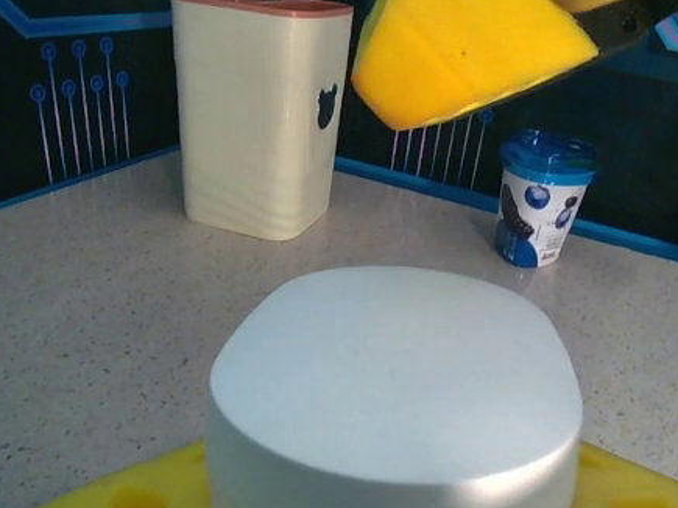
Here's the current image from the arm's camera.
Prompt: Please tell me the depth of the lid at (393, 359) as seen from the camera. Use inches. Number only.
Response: 2.5

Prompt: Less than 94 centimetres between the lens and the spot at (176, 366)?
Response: yes

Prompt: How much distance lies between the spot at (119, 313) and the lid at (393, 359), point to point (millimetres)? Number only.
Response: 415

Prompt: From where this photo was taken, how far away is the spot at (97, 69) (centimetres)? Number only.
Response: 67.8

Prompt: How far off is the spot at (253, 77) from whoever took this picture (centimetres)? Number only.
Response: 49.9

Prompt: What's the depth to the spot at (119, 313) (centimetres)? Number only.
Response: 44.4

